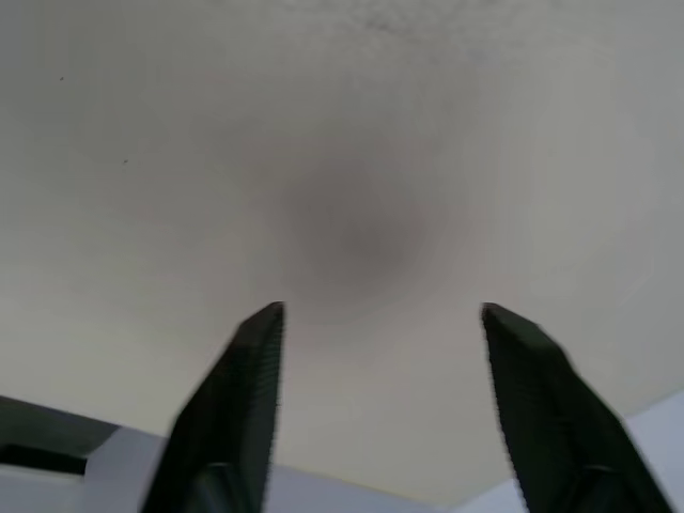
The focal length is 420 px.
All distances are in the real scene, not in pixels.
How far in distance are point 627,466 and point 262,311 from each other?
7.1 centimetres

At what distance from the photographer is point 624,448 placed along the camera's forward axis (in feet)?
0.209

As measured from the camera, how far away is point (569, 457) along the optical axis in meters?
0.065

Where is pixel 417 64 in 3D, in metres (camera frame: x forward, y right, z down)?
(0.131, 0.024, -0.058)

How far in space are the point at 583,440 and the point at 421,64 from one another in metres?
0.111

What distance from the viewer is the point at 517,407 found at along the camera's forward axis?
82 millimetres

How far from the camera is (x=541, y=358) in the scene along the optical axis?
76 mm

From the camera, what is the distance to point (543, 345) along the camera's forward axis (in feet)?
0.260

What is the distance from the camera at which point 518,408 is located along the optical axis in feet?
0.268

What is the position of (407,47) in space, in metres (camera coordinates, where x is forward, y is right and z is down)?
(0.127, 0.021, -0.062)

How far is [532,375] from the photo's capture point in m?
0.076

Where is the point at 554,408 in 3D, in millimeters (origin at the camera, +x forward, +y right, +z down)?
(69, 36, 26)

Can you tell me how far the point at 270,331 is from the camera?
88 mm

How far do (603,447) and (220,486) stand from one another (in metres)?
0.057

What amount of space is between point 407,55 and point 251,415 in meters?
0.111

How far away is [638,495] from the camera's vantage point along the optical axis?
5.7 cm

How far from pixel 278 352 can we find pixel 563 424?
0.056 m
